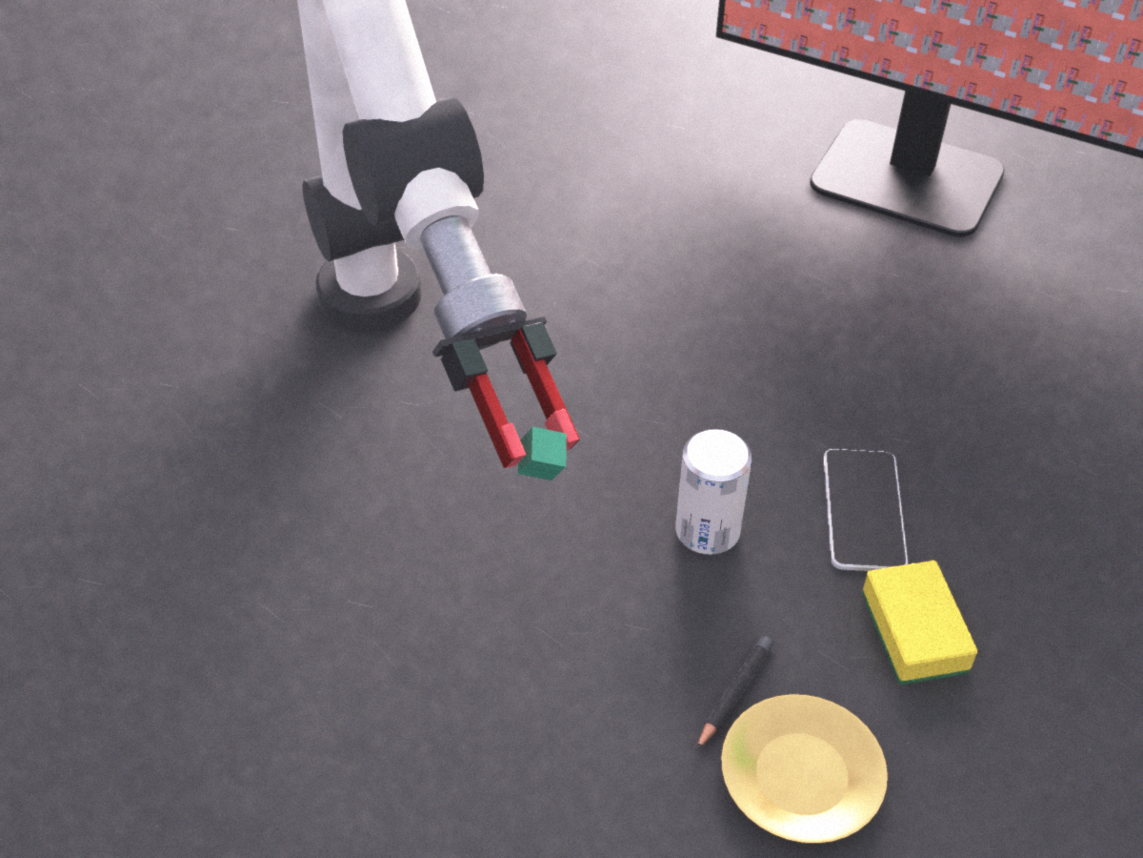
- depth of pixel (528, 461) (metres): 1.2
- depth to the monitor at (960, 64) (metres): 1.7
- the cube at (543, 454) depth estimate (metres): 1.2
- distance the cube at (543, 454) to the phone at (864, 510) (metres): 0.4
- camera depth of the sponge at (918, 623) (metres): 1.3
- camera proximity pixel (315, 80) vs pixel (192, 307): pixel (315, 80)
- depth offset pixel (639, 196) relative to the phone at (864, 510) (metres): 0.4
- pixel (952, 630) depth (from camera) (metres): 1.3
